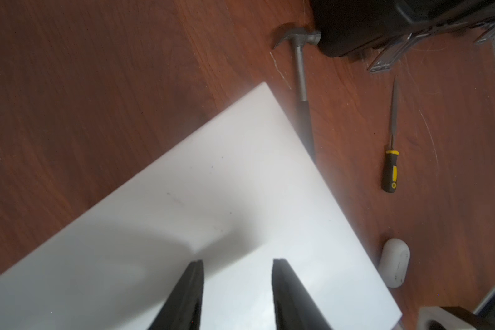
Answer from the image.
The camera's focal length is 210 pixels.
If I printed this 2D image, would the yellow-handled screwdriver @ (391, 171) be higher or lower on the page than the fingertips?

In the 2D image, the yellow-handled screwdriver @ (391, 171) appears higher than the fingertips.

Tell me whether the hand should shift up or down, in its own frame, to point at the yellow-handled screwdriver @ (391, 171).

Go down.

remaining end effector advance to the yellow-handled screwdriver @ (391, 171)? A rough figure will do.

21 centimetres more.

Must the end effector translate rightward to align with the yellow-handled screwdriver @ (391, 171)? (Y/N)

Y

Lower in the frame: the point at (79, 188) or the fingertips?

In the frame, the fingertips appear lower than the point at (79, 188).

